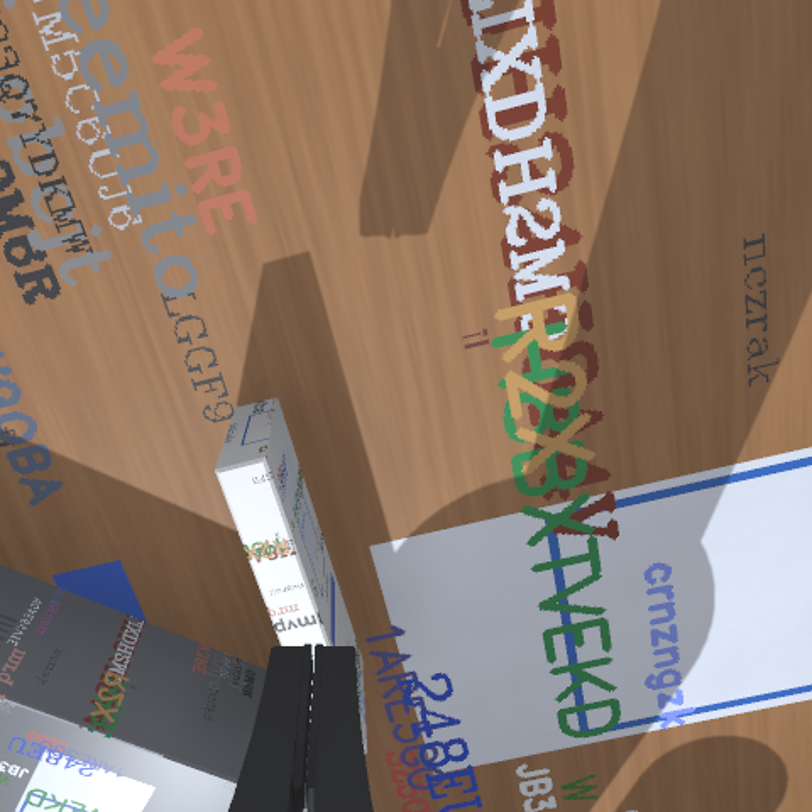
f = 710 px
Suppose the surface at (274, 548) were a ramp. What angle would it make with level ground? 0°.
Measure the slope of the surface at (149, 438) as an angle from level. 0°.
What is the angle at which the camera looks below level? 67°.
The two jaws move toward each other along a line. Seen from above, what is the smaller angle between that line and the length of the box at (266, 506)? 75°.
